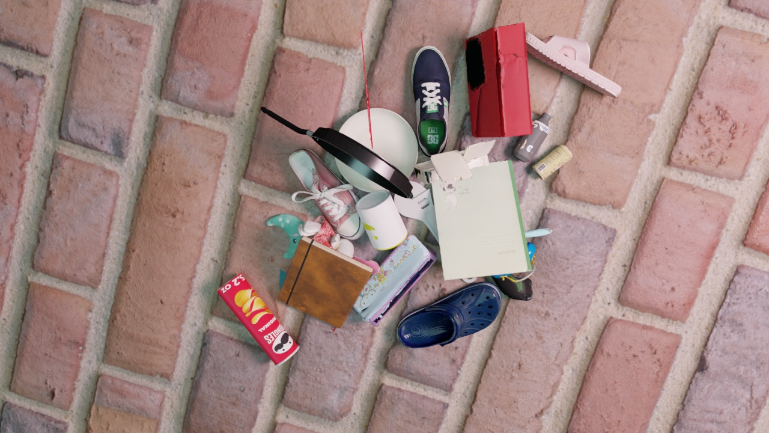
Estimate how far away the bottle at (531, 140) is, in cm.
118.0
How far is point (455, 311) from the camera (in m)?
1.181
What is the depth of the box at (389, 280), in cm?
122.1
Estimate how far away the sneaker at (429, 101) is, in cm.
116.5
